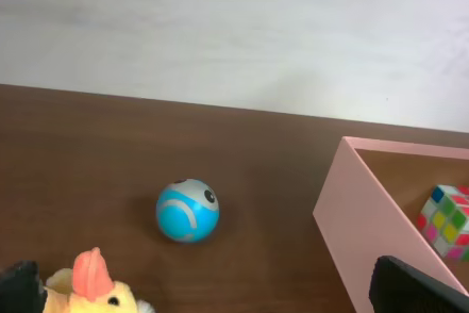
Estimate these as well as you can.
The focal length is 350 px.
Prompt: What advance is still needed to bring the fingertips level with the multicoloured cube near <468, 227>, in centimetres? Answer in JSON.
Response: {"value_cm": 20.1}

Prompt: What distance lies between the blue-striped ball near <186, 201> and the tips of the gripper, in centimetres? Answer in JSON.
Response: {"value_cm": 20.4}

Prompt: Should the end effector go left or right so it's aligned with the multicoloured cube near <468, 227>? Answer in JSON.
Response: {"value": "right"}

